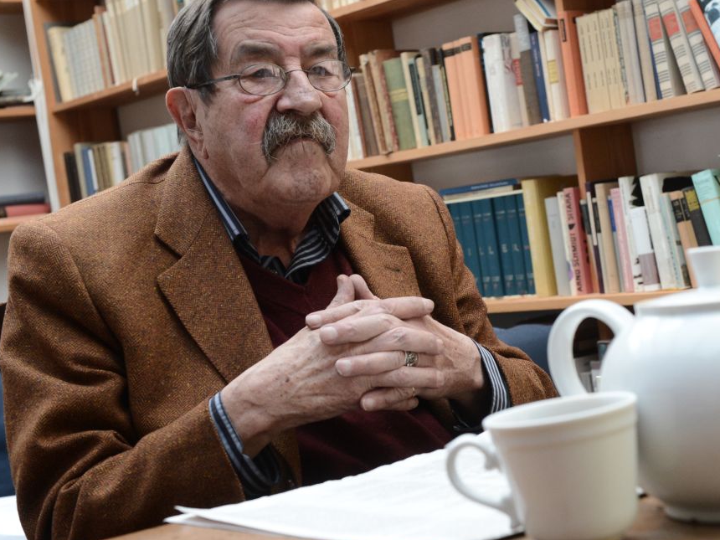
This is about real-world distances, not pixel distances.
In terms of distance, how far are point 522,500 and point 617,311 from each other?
16 cm

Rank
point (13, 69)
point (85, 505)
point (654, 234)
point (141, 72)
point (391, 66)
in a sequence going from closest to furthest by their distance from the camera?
point (85, 505)
point (654, 234)
point (391, 66)
point (141, 72)
point (13, 69)

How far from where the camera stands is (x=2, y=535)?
1775mm

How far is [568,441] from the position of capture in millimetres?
626

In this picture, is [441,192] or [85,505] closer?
[85,505]

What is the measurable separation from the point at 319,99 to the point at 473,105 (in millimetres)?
1273

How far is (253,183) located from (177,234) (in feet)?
0.49

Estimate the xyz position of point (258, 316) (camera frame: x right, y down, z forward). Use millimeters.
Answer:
(-137, 63, 1499)

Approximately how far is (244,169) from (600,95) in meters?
1.22

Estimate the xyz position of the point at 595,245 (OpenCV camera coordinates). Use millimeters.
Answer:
(578, -59, 2674)

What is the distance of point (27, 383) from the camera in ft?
4.48

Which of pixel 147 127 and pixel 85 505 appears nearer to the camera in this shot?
pixel 85 505

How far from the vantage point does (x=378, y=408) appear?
134 centimetres

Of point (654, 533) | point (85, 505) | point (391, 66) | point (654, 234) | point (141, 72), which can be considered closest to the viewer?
point (654, 533)

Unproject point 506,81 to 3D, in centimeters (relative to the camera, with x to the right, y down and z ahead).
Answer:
(38, -48, 280)

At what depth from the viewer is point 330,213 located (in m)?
1.71

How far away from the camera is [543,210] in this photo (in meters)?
2.83

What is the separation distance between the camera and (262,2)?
1.67 metres

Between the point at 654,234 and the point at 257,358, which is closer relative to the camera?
the point at 257,358

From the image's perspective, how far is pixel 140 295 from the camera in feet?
4.84

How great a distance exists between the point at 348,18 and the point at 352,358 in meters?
2.14

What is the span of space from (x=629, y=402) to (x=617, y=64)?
2.01 meters

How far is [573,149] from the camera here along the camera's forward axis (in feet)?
9.65
